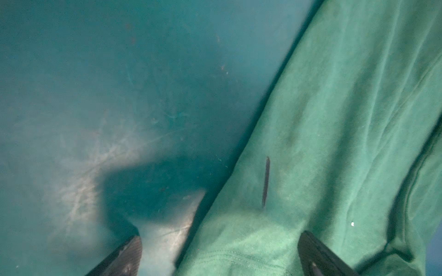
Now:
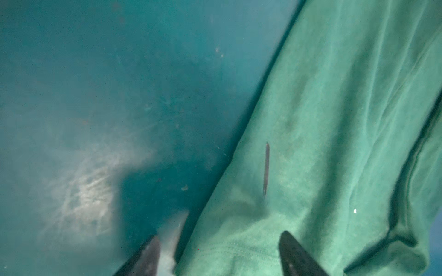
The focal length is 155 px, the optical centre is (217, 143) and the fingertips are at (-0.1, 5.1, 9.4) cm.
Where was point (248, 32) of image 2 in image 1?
[252, 52]
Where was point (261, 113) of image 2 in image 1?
[263, 128]
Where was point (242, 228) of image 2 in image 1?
[241, 238]
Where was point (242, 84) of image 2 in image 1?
[245, 101]
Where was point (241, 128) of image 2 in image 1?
[243, 142]
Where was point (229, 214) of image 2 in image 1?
[228, 224]
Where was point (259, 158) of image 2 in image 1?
[260, 172]
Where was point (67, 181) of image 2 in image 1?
[77, 188]
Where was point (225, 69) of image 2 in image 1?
[229, 86]
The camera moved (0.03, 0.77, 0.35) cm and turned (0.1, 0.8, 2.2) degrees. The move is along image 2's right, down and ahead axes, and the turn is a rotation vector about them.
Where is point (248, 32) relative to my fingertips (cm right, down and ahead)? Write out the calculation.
Match in image 1: (252, 52)
Lens distortion: small
With the camera's turn undone = (252, 52) rotated by (-0.1, -0.8, -2.2) degrees = (246, 51)
Disparity in y = 51 - 32 = 19 px
Pixels from centre = 51 - 143 = -92 px
Depth = (focal length × move down - pixels from centre × move ahead) / disparity = (155 × 0.77 - (-92) × 0.35) / 19 = (119.35 - (-32.2)) / 19 = 151.55 / 19 = 8.0 cm
Right of the camera ≈ 1.6 cm
Down from the camera ≈ -5.3 cm
Offset = (right, down, depth) - fingertips = (1.6, -5.3, 8.0) - (-0.1, 5.1, 9.4) = (1.7, -10.4, -1.4) cm
If I closed now, would that point be between the fingertips? no
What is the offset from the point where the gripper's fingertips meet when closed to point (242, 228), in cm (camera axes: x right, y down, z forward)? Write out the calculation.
Match in image 1: (241, 238)
Lens distortion: small
With the camera's turn undone = (241, 238) rotated by (-0.1, -0.8, -2.2) degrees = (242, 237)
Disparity in y = 237 - 228 = 9 px, too small to triangulate
Depth ≈ 10.9 cm
Right of the camera ≈ 1.8 cm
Down from the camera ≈ 5.6 cm
Offset = (right, down, depth) - fingertips = (1.8, 5.6, 10.9) - (-0.1, 5.1, 9.4) = (1.9, 0.5, 1.5) cm
If I closed now, would that point be between the fingertips? maybe
